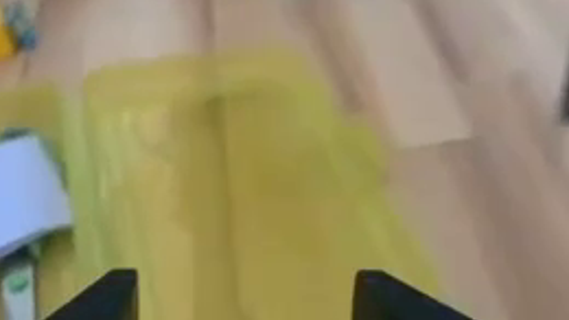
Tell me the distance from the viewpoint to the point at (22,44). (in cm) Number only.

50.8

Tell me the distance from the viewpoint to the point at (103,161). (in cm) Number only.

40.5

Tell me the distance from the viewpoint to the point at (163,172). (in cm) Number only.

39.6

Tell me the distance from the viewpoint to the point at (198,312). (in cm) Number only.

32.4

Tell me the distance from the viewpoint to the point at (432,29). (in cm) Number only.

47.8

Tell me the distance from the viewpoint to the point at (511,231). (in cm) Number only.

35.1

